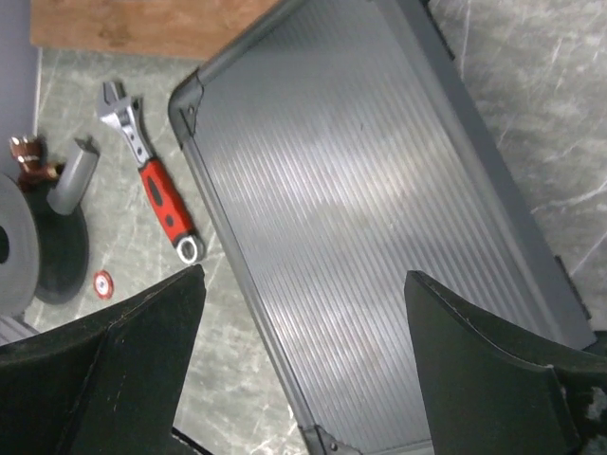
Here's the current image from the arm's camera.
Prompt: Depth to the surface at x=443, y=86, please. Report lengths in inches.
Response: 9.3 in

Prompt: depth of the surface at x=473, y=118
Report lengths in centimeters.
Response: 22.9 cm

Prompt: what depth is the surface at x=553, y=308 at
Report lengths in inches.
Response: 8.5 in

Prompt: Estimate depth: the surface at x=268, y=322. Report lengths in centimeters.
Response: 31.1 cm

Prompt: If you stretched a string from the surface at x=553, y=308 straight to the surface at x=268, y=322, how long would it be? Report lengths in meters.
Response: 0.189 m

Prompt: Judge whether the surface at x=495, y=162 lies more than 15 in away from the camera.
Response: No

